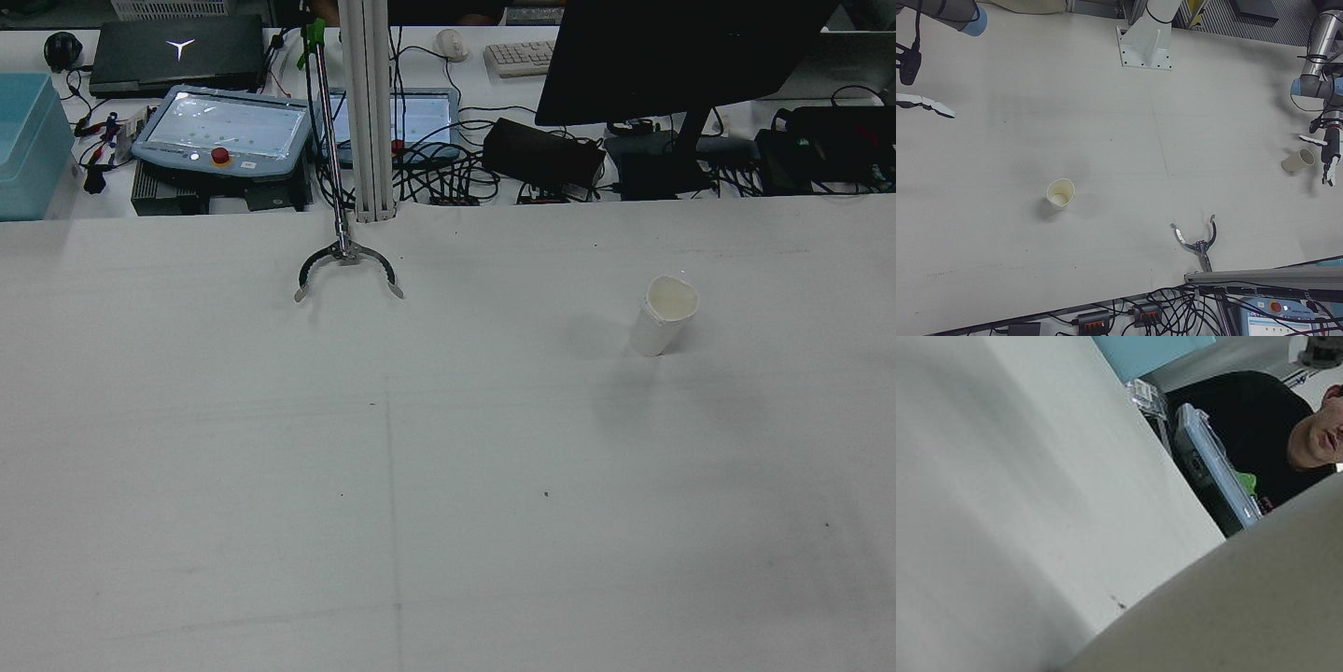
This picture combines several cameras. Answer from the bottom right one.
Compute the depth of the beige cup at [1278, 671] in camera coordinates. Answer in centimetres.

approx. 15.1 centimetres

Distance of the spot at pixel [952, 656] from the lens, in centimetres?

approx. 16.8 centimetres

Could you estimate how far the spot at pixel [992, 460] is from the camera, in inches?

approx. 9.6 inches

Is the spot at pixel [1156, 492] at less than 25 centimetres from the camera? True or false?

false

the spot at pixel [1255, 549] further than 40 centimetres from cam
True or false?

false

